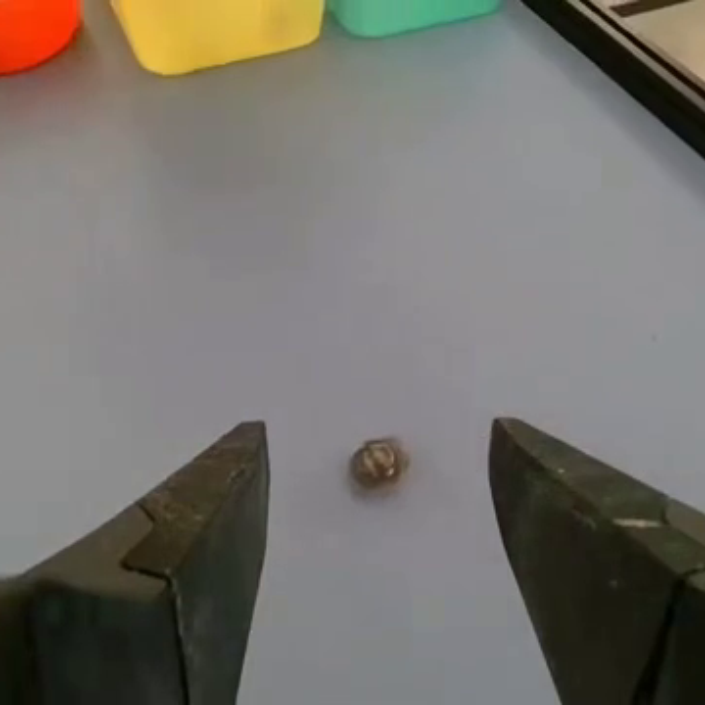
gripper pushed 1.7 inches where it points... still short of the small dark round trinket seen at (376, 465)?
Answer: Yes
